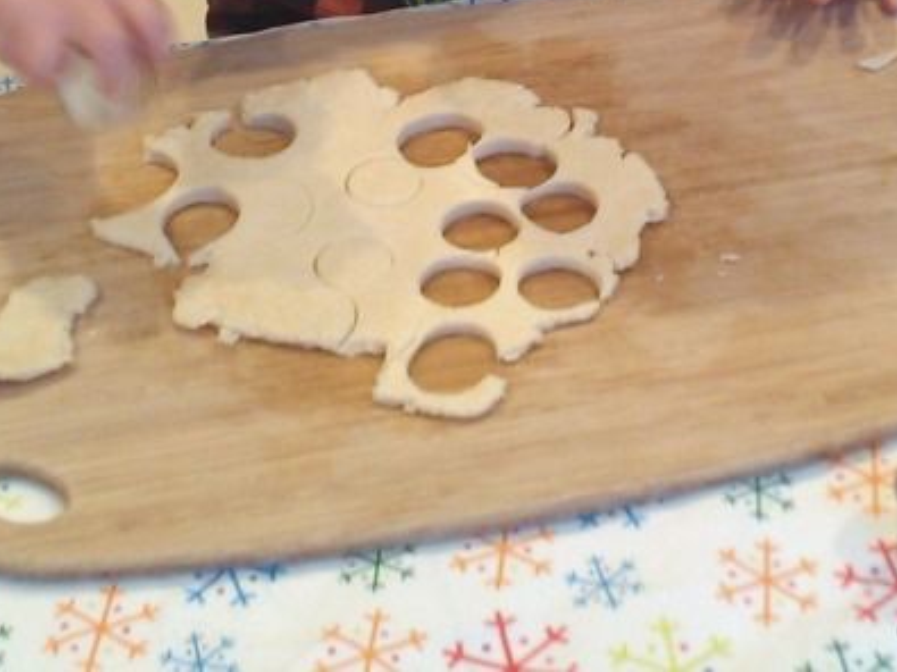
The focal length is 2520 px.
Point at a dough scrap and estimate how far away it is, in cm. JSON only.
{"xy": [387, 221], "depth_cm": 96.8}
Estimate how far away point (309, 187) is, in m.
0.98
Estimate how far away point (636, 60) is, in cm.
104.7
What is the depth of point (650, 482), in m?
0.88
